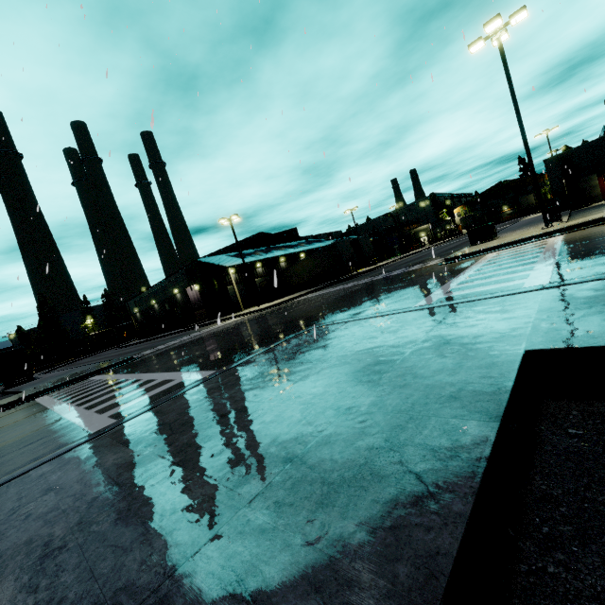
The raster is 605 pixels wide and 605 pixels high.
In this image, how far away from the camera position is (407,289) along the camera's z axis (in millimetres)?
11422

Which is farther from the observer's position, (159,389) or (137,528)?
(159,389)

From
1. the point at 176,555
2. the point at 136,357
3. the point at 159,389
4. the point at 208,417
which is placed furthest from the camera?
the point at 136,357

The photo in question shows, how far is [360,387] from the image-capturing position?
3.25 metres

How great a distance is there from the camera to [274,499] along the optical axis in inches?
76.2

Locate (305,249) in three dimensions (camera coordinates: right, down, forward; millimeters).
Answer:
(488, -7885, 44656)

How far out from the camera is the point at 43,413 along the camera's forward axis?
9953 mm

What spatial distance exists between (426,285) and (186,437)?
9879 mm

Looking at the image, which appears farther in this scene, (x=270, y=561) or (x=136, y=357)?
(x=136, y=357)

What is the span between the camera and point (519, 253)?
37.4 ft

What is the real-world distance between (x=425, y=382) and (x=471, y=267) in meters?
10.9

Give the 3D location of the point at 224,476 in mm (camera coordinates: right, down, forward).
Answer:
(-613, 1370, 2377)

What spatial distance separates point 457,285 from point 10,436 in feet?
42.8

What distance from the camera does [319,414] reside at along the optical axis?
9.59 ft

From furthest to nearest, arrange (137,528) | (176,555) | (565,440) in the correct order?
1. (565,440)
2. (137,528)
3. (176,555)

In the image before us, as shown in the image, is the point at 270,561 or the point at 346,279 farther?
the point at 346,279

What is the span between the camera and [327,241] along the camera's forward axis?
5178 centimetres

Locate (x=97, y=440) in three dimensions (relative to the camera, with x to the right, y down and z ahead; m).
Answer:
(-2.95, 1.98, 4.36)

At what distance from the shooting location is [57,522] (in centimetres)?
250

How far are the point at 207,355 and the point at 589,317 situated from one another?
407 inches

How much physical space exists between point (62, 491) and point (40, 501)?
0.63ft

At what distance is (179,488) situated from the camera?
242cm

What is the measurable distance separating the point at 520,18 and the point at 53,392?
29216 millimetres
